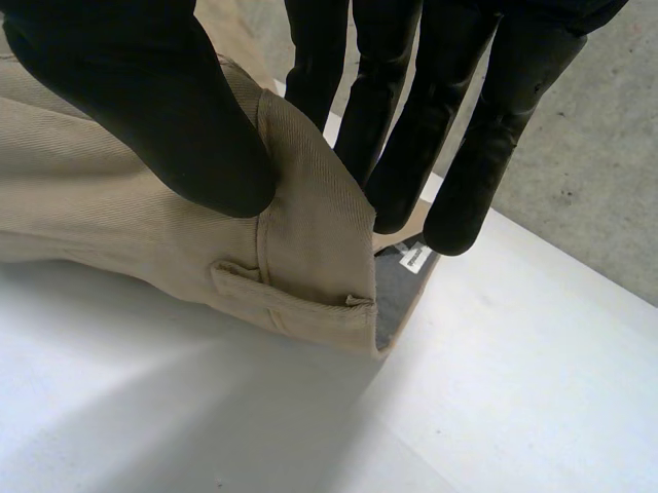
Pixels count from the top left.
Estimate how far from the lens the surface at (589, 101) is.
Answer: Around 57 cm.
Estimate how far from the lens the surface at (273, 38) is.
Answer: Around 82 cm.
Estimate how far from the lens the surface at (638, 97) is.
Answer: Around 54 cm.
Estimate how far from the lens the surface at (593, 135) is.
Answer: Around 57 cm.
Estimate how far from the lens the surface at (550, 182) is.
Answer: Around 61 cm.
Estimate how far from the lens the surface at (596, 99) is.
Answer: Around 56 cm.
